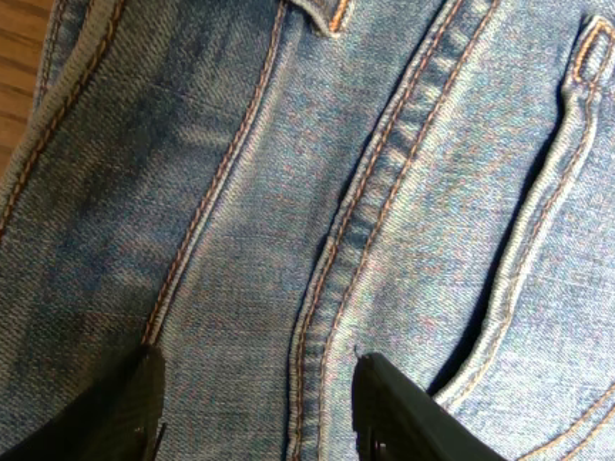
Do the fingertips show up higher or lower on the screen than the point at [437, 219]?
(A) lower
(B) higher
A
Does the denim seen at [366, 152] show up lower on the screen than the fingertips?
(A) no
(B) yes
A
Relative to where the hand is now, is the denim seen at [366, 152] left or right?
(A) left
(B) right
B
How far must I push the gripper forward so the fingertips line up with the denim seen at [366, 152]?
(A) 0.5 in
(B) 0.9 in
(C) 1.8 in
C
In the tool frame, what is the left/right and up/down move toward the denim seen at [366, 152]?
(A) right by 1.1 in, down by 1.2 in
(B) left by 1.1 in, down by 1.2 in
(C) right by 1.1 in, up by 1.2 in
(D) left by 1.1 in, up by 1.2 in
C
